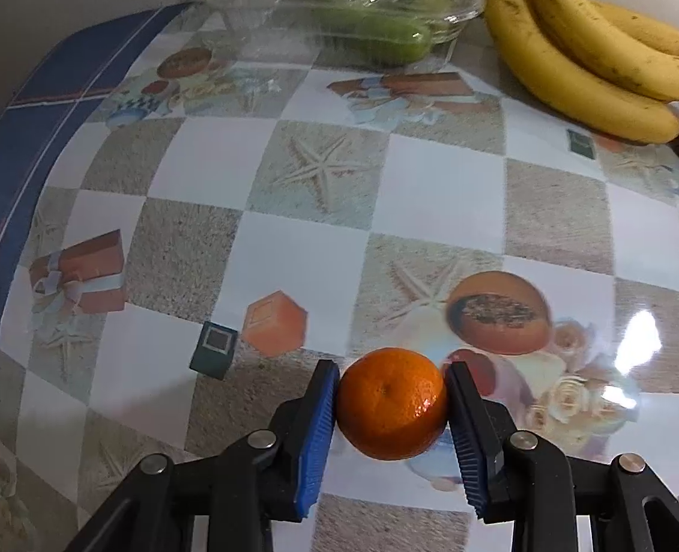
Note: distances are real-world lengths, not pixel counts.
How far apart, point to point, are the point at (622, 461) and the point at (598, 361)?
4.4 in.

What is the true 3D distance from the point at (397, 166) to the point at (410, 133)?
1.0 in.

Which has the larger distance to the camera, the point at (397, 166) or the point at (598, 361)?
The point at (397, 166).

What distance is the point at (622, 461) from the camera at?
2.1 in.

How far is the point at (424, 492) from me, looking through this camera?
5.2 in.

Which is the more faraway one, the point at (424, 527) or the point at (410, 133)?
The point at (410, 133).

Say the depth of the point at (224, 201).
7.3 in.

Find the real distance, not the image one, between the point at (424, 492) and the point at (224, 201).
6.7 in.

